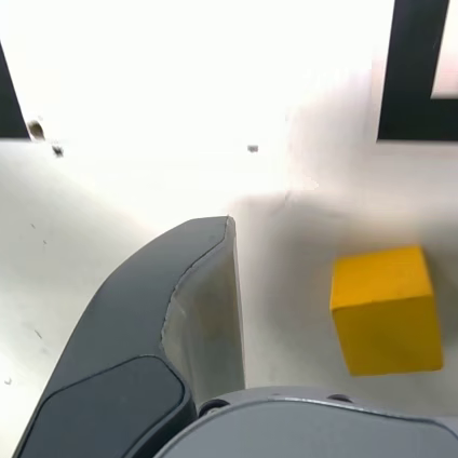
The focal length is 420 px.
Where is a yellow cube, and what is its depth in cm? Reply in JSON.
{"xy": [382, 299], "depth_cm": 17.0}
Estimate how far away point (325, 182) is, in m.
0.19
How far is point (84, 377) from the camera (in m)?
0.07
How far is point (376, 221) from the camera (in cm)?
19.2
